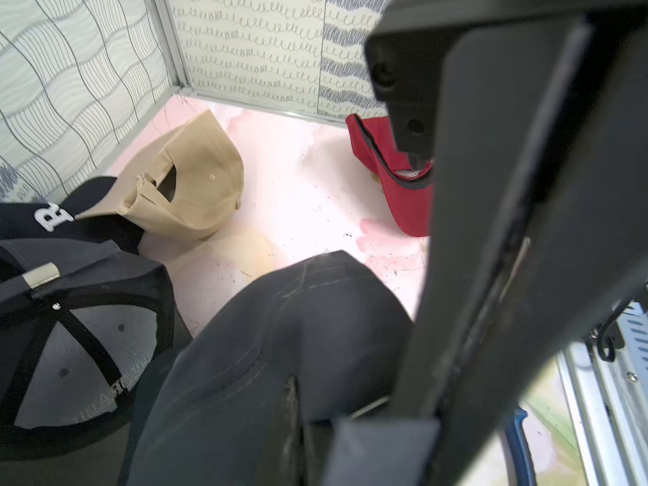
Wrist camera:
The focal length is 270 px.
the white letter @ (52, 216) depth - 334 millimeters
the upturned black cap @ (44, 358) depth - 269 millimeters
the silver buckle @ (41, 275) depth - 206 millimeters
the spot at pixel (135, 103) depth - 525 millimeters
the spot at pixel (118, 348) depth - 305 millimeters
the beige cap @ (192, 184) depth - 408 millimeters
